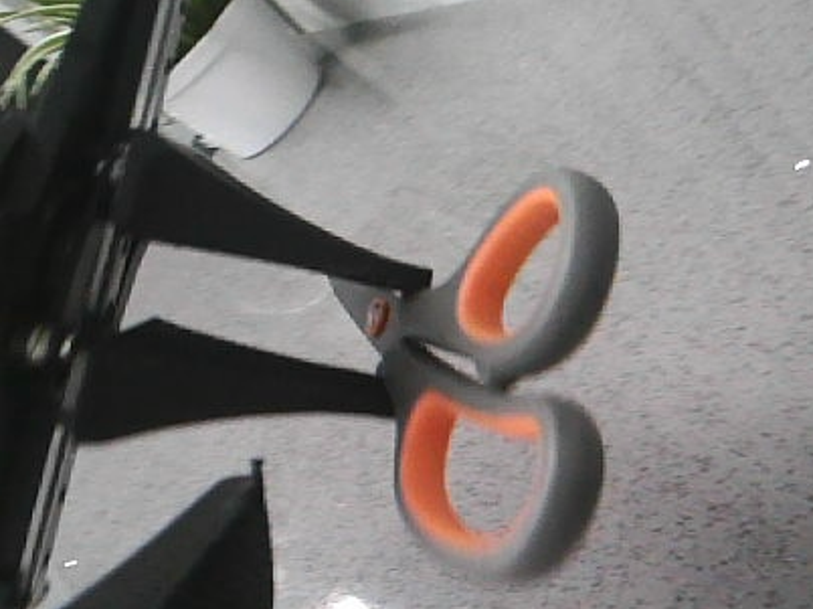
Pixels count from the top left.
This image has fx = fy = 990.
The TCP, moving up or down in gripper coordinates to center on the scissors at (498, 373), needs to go 0.02 metres down.
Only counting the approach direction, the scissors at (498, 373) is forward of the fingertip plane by 0.09 metres.
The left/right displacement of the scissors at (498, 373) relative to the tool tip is 0.01 metres left.
